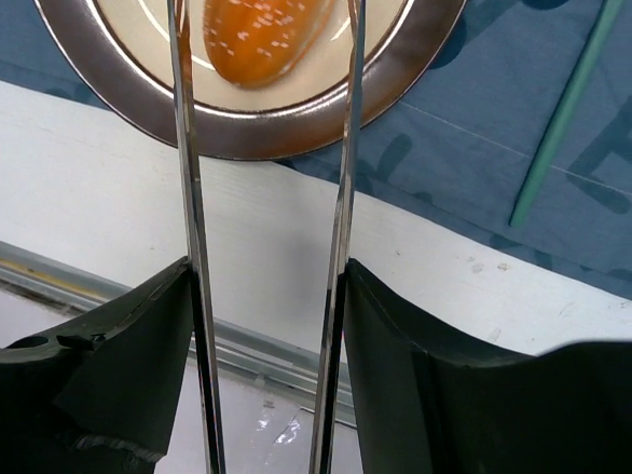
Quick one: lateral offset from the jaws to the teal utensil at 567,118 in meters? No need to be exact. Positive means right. +0.16
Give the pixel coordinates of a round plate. 265,134
